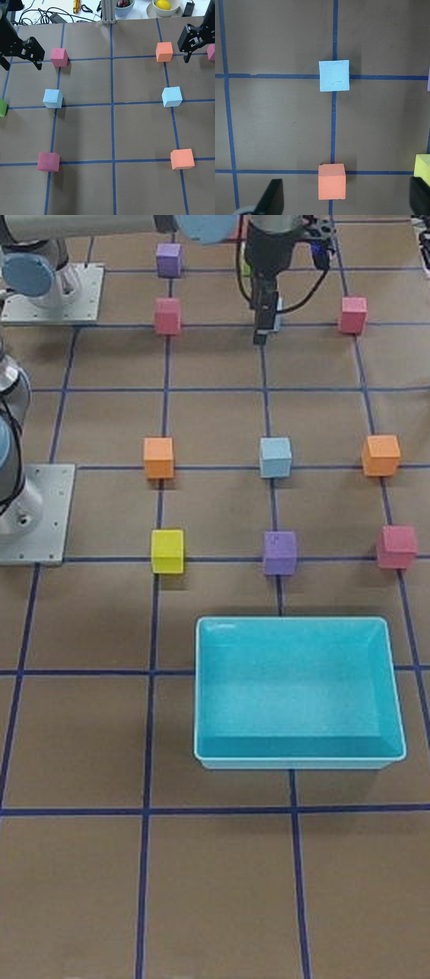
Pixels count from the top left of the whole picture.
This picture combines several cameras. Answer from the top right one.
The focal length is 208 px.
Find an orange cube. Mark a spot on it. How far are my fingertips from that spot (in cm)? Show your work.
Where the fingertips would meet: at (344, 182), depth ≈ 16.0 cm
Orange cube: at (332, 181), depth ≈ 46.6 cm
Ahead = object depth − fingertip depth = 46.6 − 16.0 = 30.6 cm
Right of the fingertips ≈ -0.6 cm
Down from the fingertips ≈ 10.8 cm
Straight-line distance = √(ahead² + right² + down²) = √(30.6² + (-0.6)² + 10.8²) = 32.5 cm
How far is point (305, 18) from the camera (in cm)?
44.6
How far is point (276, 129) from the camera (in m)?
0.500
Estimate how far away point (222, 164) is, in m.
0.518
